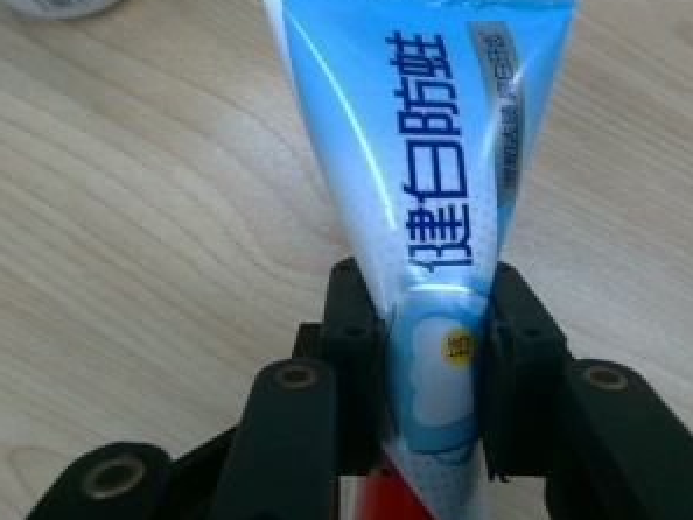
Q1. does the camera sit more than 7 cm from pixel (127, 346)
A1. yes

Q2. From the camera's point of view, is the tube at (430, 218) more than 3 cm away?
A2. yes

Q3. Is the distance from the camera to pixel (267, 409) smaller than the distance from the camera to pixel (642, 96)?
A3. yes

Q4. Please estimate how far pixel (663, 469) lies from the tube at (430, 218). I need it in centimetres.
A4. 4.5

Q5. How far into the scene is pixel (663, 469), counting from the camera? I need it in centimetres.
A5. 5.2

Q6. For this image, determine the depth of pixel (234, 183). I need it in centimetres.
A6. 16.7

